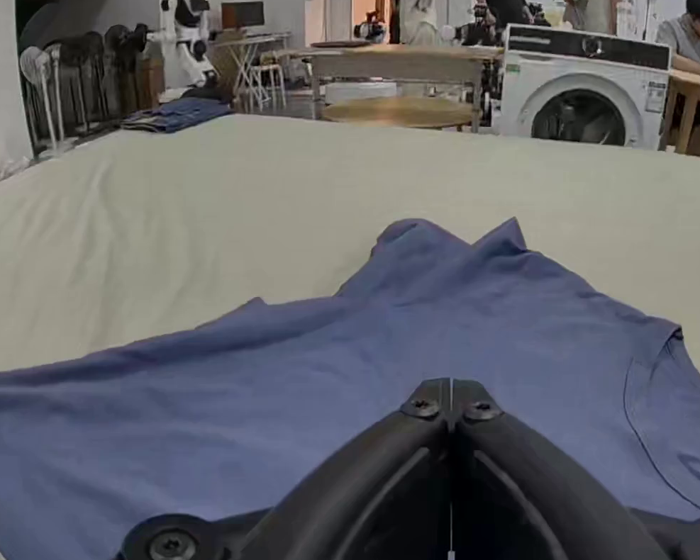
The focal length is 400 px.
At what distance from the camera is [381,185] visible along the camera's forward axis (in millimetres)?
604

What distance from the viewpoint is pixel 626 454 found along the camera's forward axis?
200mm

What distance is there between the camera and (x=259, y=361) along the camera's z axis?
1.009 feet

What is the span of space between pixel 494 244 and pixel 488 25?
2.58 meters

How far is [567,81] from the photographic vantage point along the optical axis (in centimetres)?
107.0

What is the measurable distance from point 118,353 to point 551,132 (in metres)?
1.42

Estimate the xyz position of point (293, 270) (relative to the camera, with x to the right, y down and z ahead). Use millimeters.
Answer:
(-59, -9, 419)

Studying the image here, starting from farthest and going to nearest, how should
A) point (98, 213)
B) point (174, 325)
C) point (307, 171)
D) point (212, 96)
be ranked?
point (212, 96), point (307, 171), point (98, 213), point (174, 325)

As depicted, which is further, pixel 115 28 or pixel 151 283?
pixel 115 28

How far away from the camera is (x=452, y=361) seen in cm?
28.9

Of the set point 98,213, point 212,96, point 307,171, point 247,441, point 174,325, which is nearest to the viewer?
point 247,441

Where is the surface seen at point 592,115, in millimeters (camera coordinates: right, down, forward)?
(823, -555, 1125)

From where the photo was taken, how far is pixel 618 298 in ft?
1.08

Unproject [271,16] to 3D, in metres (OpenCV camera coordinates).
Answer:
(-1.415, -3.910, 5.294)

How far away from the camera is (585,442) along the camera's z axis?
21.5 cm

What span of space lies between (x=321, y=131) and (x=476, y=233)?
0.59 m

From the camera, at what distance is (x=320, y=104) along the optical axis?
181.3 cm

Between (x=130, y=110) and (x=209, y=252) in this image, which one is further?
(x=130, y=110)

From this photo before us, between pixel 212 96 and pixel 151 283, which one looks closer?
pixel 151 283

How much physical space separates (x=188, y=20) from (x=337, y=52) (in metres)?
2.68

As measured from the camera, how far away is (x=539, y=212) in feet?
1.63

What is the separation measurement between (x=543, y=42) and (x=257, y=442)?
4.420 feet

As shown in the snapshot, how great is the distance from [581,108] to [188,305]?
1350 millimetres
